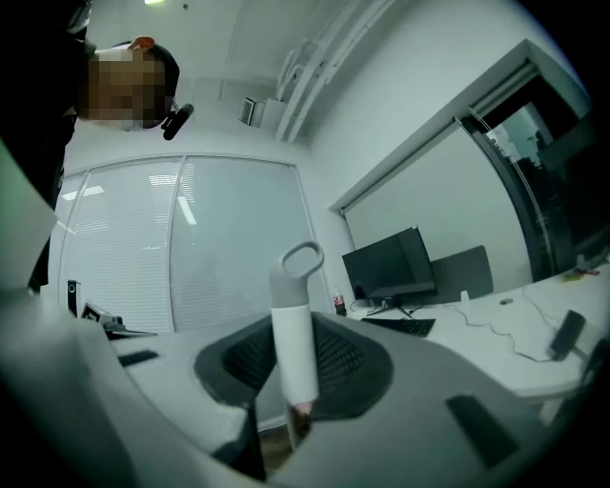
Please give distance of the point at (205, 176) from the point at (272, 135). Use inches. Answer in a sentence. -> In the real scene, the point at (205, 176) and the point at (272, 135) are separated by 40.8 in, point to point.
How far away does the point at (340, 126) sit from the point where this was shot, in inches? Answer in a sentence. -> From where the picture was taken, the point at (340, 126) is about 46.9 in away.
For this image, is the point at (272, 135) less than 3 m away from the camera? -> yes
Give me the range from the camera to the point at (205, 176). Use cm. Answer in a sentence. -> The distance between the lens and the point at (205, 176) is 105.1 cm.
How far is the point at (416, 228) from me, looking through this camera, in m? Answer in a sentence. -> From the lens, the point at (416, 228) is about 0.599 m away.
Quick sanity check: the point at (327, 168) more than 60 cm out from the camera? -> yes
